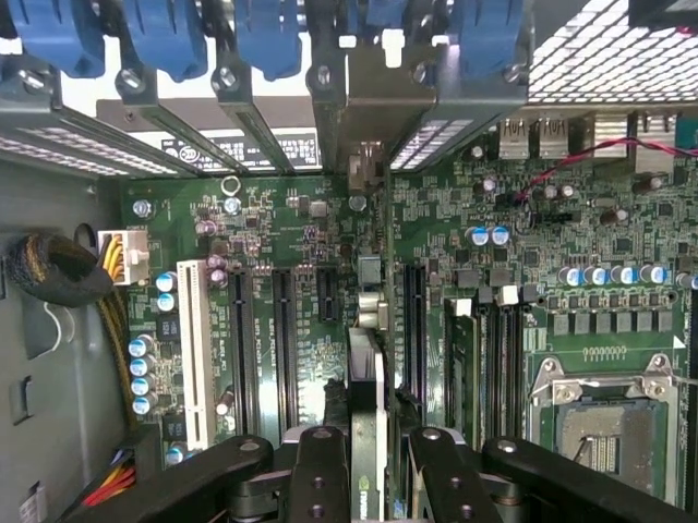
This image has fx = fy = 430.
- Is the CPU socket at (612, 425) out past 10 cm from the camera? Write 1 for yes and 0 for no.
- 1
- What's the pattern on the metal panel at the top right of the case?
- a grid of small perforations
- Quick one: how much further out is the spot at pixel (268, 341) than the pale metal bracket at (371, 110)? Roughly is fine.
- 11 cm
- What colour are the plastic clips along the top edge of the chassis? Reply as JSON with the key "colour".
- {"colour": "blue"}
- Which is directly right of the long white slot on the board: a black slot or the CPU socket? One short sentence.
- A black slot is directly right of the long white slot.
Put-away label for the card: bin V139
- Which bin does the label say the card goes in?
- bin V139
